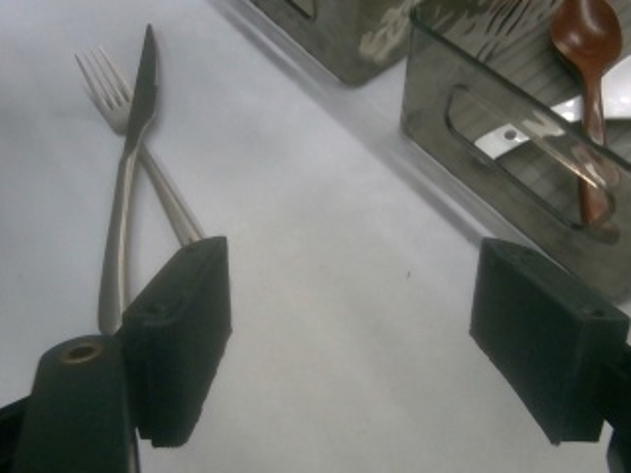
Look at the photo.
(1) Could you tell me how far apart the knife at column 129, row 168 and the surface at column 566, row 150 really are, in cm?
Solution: About 22.9 centimetres
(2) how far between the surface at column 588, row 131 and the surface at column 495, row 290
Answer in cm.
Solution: About 18.0 centimetres
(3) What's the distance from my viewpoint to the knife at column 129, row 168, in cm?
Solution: About 25.8 centimetres
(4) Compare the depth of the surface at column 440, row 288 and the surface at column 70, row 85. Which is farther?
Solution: The surface at column 70, row 85
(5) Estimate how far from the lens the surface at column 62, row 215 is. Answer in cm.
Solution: About 25.2 centimetres
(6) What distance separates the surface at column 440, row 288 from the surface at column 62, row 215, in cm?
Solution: About 22.0 centimetres
